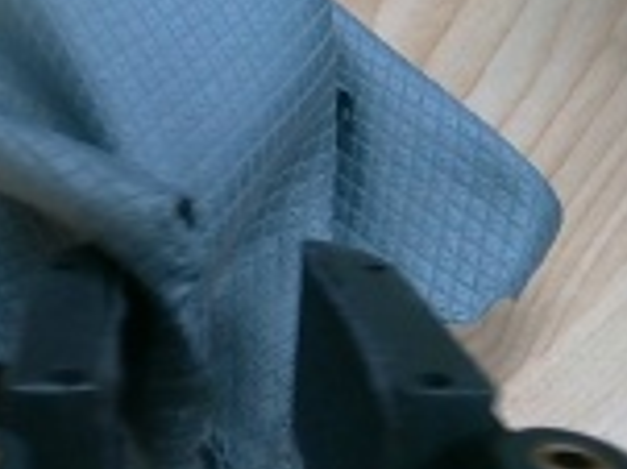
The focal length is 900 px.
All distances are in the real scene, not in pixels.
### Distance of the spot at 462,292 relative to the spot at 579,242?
4 cm

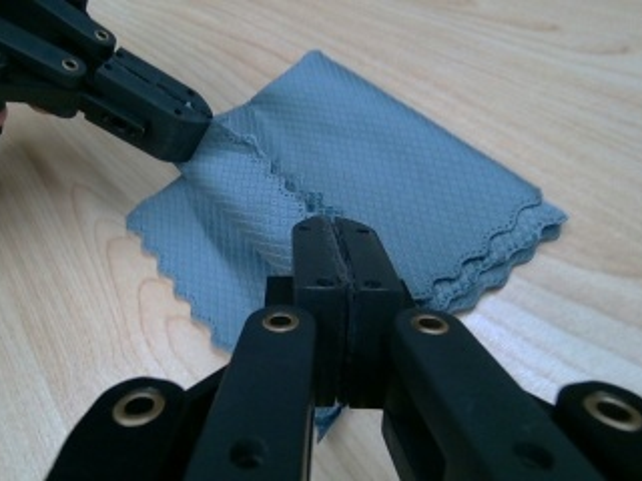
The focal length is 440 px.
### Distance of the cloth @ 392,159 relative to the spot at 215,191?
7 cm

